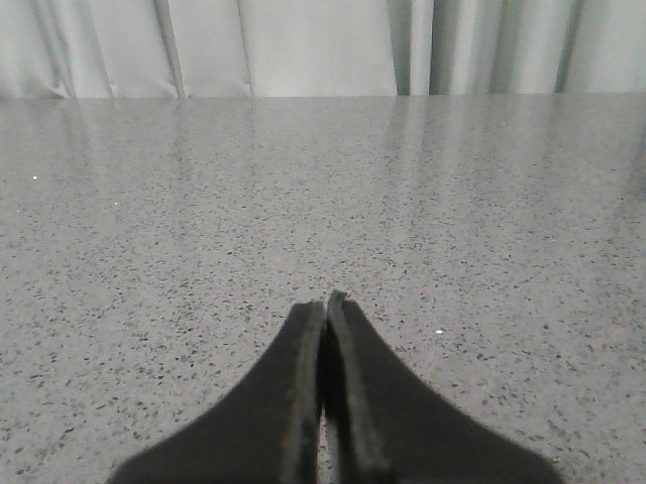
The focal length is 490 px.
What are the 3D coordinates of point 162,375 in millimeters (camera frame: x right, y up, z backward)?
(-67, -65, -206)

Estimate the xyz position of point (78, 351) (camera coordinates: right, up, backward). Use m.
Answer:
(-0.108, -0.058, -0.220)

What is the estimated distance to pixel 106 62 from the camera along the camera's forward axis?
2.082 feet

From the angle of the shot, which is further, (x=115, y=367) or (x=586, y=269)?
(x=586, y=269)

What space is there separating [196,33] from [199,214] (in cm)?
36.1

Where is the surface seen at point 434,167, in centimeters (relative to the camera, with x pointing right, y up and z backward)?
(9.4, 4.4, -42.2)

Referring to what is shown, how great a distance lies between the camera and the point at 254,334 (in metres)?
0.229

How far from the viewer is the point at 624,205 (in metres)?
0.351

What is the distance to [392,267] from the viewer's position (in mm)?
279

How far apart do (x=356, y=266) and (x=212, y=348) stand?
0.096 m

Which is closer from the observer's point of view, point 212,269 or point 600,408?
point 600,408

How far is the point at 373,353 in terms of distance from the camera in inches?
3.60

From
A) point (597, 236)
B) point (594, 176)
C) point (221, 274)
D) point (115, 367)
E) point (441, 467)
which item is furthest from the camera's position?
point (594, 176)

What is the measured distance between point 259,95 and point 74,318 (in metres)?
0.480

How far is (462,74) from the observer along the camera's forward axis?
0.675 metres

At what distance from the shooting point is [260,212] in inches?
13.61

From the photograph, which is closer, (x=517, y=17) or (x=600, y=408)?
(x=600, y=408)

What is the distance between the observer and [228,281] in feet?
0.878

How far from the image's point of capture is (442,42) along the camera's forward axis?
0.675 meters

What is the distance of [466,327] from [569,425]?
60 mm

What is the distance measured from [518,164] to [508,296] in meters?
0.206

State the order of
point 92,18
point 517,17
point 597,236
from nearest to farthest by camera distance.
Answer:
point 597,236
point 92,18
point 517,17

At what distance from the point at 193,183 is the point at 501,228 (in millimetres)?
233
